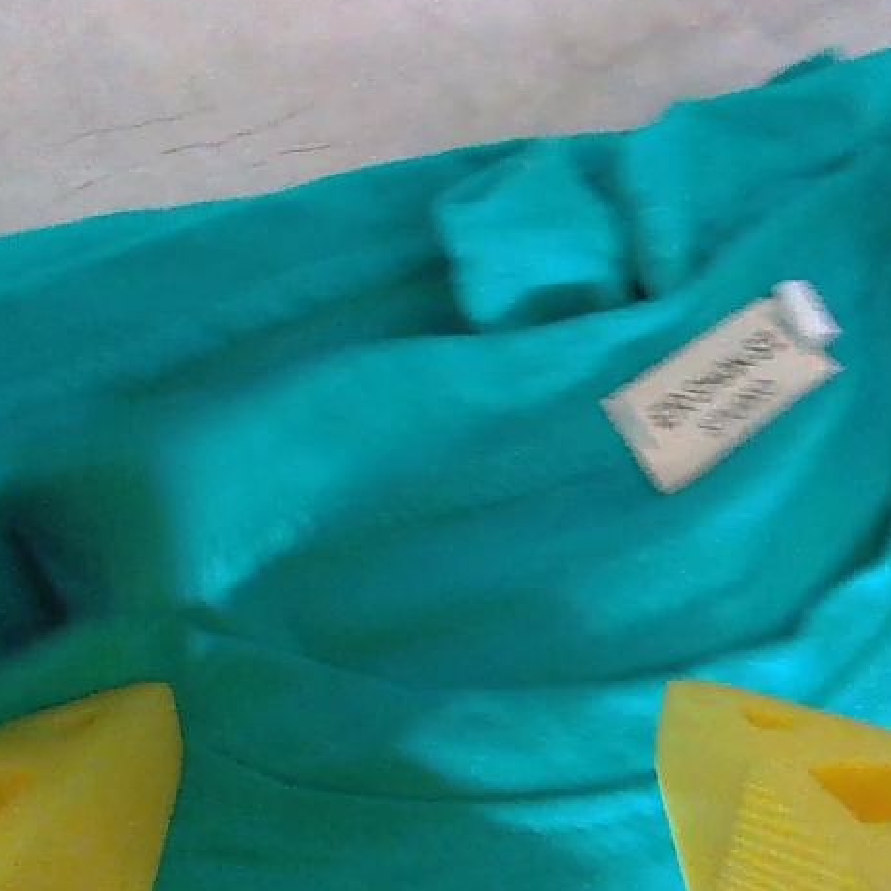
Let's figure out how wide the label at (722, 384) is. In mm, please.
Around 17 mm, I'd say.
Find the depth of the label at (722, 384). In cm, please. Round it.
Maybe 12 cm.
